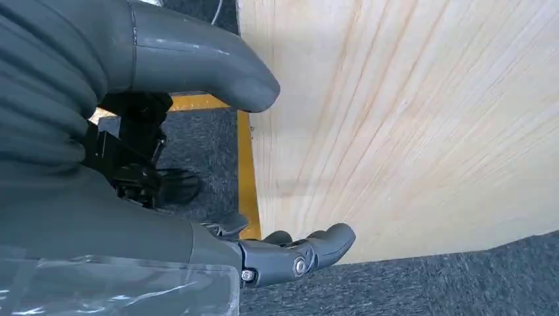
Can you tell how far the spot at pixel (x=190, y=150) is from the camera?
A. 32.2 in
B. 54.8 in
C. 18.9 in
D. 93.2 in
A
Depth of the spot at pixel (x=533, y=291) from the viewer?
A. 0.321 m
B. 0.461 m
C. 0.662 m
C
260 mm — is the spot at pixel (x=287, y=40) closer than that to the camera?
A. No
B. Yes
B
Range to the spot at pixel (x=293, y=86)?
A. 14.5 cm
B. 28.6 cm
A
